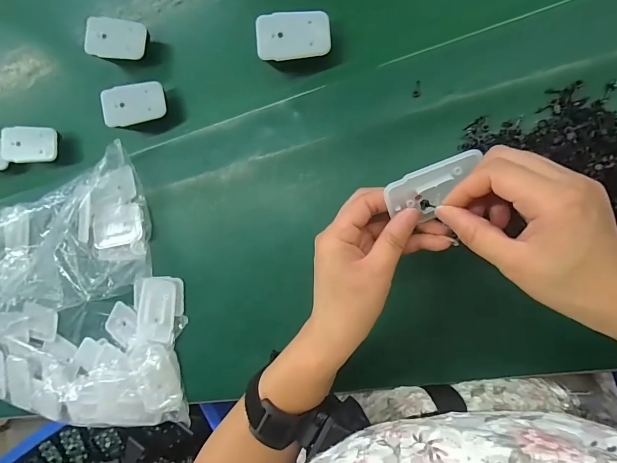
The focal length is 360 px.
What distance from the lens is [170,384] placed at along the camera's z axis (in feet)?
1.312

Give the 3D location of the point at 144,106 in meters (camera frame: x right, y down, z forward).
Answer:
(-0.178, -0.135, 0.392)

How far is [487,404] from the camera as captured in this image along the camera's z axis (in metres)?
0.295

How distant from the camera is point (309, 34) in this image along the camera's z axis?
338 mm

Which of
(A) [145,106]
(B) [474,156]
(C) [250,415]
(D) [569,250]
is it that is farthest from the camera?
(A) [145,106]

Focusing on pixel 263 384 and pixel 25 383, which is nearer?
pixel 263 384

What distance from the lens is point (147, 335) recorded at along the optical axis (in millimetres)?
404

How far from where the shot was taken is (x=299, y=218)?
14.84 inches

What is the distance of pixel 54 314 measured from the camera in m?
0.450

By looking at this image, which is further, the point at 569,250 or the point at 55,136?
the point at 55,136

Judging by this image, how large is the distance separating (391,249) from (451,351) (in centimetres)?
15.9

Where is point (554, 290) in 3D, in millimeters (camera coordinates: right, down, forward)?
(137, 33, 201)

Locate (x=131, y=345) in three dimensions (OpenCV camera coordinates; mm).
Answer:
(-201, 129, 409)

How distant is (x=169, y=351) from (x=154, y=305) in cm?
5.4

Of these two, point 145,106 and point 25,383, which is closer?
point 145,106

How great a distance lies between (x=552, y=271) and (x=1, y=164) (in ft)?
1.951

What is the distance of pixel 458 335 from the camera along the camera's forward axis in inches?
13.25

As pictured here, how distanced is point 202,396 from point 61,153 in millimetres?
346

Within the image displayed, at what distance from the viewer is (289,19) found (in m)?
0.338

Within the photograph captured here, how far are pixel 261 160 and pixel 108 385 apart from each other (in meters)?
0.305

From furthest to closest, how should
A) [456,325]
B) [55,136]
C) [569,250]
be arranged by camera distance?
[55,136] → [456,325] → [569,250]

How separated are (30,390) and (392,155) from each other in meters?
0.520

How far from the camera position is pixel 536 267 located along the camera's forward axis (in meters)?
0.204
